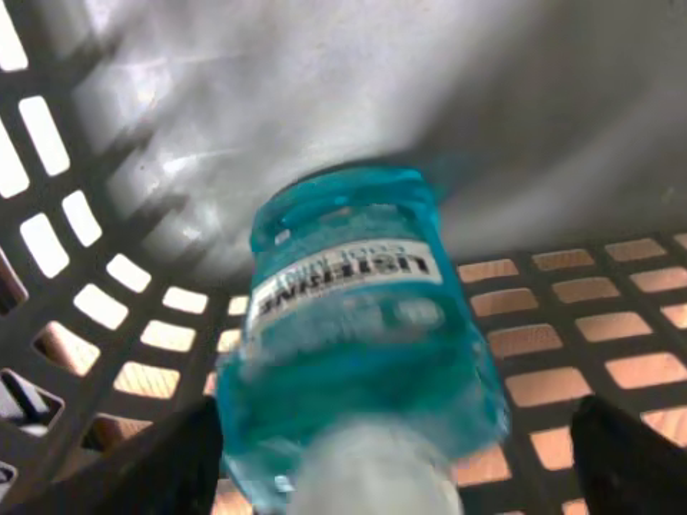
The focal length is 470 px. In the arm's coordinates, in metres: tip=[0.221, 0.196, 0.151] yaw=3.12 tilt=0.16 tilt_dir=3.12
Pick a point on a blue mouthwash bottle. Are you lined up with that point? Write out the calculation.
Blue mouthwash bottle: pixel (354, 306)
Going straight down, the gripper lands at: (388, 422)
Offset right in the image ≈ -0.005 m
Offset up in the image ≈ 0.012 m
Image right, in the arm's axes = (cos(yaw), sin(yaw)) = (cos(3.12), sin(3.12)) = (-1.000, 0.022)
Image up, in the arm's axes = (-sin(yaw), cos(yaw)) = (-0.022, -1.000)
Move = offset right × image right + offset up × image up = -0.005 × (-1.000, 0.022) + 0.012 × (-0.022, -1.000) = (0.005, -0.012) m
Target = tip + move = (0.221, 0.196) + (0.005, -0.012) = (0.226, 0.184) m
Distance to move = √(0.005² + (-0.012)²) = 0.013 m
Lined up (within 0.02 m)? 0.013 < 0.02, so yes
